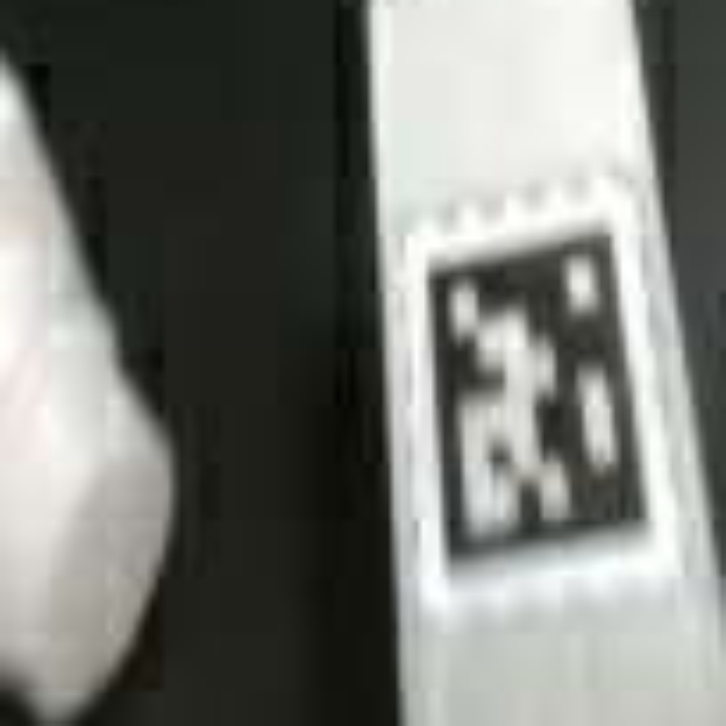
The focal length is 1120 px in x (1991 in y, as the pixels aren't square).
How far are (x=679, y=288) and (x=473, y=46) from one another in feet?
0.13

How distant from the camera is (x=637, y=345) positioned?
11.4 cm

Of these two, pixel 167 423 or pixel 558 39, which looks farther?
pixel 167 423

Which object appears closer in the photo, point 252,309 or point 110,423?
point 110,423

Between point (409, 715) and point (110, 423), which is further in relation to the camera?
point (110, 423)

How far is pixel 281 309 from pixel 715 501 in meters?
0.06

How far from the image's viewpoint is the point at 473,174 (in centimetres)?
12.3

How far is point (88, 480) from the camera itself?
4.92 inches

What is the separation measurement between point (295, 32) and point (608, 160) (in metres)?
0.06

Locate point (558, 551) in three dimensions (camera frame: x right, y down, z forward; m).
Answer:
(0.019, 0.010, 0.109)

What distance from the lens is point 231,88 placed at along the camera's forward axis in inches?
6.66

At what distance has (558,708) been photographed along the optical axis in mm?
104

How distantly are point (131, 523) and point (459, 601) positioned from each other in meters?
0.04

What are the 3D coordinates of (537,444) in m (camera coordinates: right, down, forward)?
(0.017, 0.005, 0.112)

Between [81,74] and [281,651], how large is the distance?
6.5 centimetres

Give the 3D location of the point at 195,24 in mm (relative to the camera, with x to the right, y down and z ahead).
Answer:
(-26, -30, 174)

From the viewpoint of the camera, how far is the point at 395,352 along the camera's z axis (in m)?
0.12

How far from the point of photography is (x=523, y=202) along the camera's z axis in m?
0.12

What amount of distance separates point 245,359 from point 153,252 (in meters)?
0.02

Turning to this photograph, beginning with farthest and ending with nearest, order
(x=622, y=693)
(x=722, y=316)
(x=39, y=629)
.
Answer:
(x=722, y=316) → (x=39, y=629) → (x=622, y=693)

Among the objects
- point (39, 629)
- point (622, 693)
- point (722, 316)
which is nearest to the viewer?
point (622, 693)

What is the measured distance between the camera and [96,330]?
13.6cm

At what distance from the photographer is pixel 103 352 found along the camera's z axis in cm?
13.5
